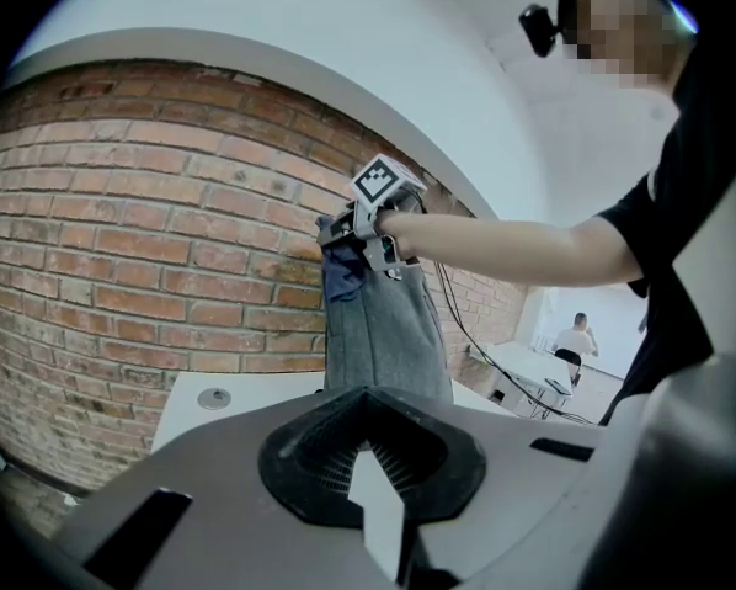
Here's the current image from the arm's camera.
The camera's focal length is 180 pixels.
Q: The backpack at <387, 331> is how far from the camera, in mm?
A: about 297 millimetres
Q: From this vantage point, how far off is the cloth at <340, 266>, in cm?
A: about 31.9 centimetres
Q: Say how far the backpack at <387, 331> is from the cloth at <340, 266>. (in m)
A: about 0.138 metres
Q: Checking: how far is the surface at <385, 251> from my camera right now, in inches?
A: about 10.3 inches
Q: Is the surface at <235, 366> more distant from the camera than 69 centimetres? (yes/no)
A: no
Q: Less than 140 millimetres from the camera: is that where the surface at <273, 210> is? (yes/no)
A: no
